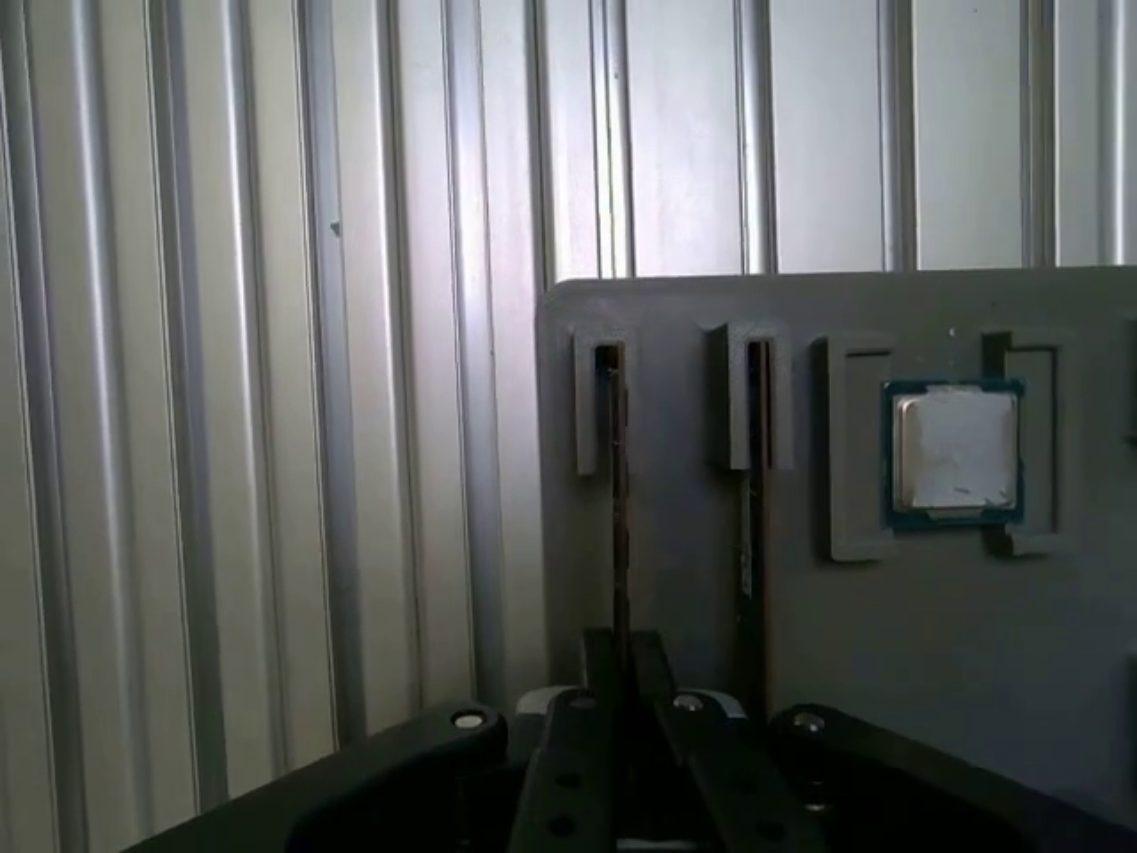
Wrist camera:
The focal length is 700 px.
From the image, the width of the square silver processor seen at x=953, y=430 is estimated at 3.2 centimeters.
